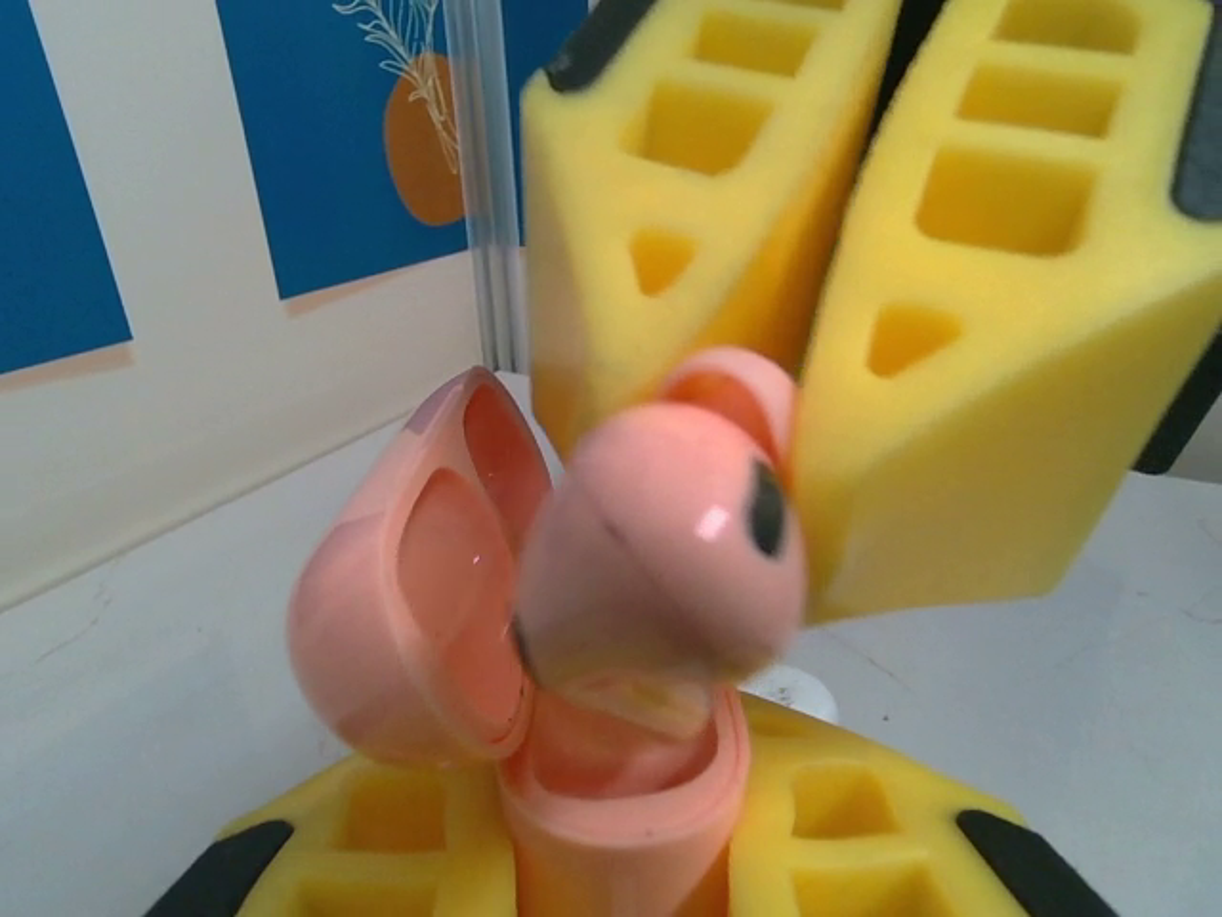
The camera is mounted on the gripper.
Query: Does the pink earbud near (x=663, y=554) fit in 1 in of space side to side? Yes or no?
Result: Yes
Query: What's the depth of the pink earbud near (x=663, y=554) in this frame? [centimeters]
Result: 4.0 cm
